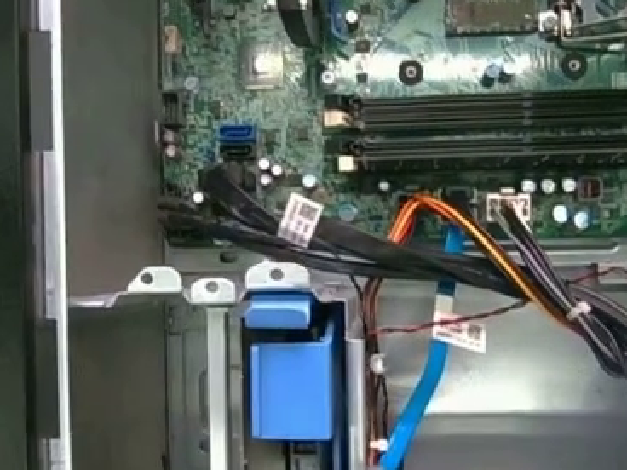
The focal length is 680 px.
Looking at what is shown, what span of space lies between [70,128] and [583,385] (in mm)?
261

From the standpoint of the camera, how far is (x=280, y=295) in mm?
184

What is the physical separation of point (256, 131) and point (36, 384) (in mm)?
180

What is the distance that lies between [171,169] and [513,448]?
0.707 ft

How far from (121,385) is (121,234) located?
63mm

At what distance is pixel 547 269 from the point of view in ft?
0.854

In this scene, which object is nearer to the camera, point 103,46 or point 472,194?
point 103,46

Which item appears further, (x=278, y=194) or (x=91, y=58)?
(x=278, y=194)

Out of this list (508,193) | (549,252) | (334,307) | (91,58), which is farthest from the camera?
(549,252)

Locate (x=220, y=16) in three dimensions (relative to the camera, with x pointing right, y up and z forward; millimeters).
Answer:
(-45, 105, 332)

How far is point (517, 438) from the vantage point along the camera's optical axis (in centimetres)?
32.6

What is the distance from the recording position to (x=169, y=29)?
1.085ft

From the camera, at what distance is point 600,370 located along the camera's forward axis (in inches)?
12.76

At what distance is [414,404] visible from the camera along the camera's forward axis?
10.39 inches

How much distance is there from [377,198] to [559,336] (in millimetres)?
112

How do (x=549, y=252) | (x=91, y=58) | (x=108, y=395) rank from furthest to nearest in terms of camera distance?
(x=549, y=252) → (x=108, y=395) → (x=91, y=58)

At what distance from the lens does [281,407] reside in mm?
180

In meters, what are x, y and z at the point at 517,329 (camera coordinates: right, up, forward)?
(0.100, -0.047, 0.329)

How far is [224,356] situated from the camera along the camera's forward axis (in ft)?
0.607

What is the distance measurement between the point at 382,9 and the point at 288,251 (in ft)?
0.442

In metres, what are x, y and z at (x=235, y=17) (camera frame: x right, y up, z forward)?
(-0.037, 0.104, 0.331)

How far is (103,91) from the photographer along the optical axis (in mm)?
236

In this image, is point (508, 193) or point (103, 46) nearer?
point (103, 46)
